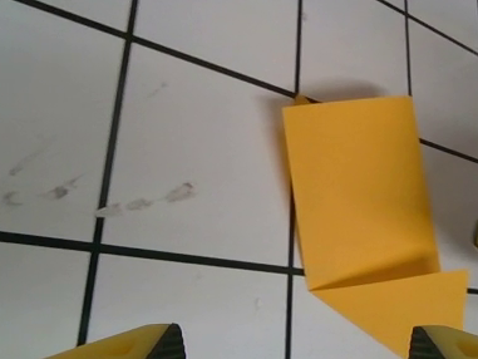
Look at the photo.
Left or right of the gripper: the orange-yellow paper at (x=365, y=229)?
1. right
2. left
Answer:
1.
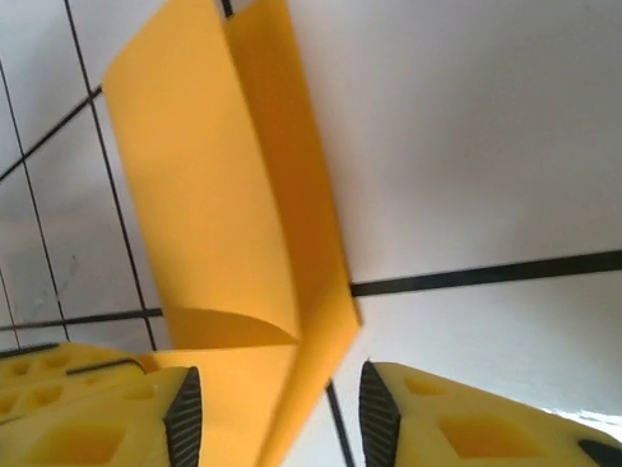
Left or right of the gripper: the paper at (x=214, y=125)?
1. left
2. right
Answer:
1.
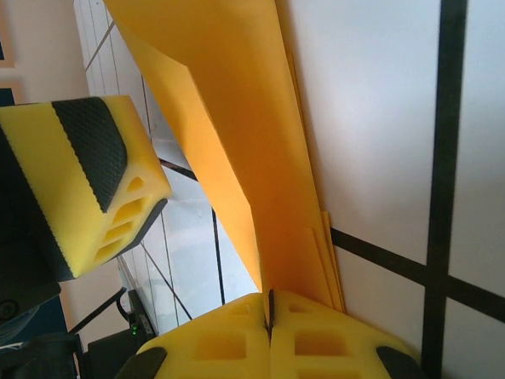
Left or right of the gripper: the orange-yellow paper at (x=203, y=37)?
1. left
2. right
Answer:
1.
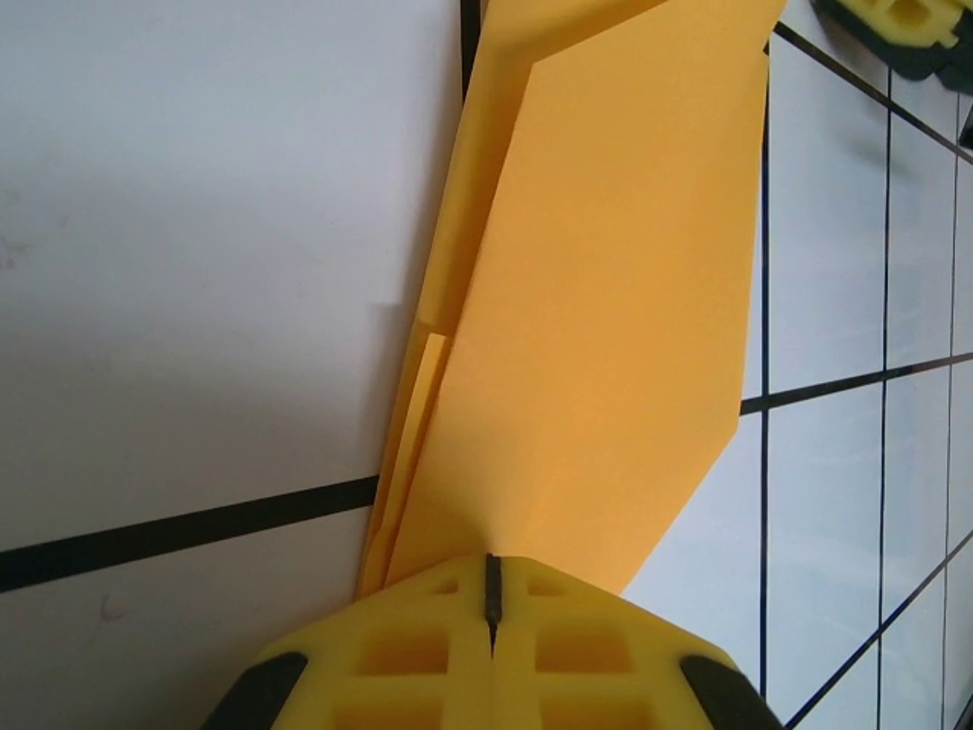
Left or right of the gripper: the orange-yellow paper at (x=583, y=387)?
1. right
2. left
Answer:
1.
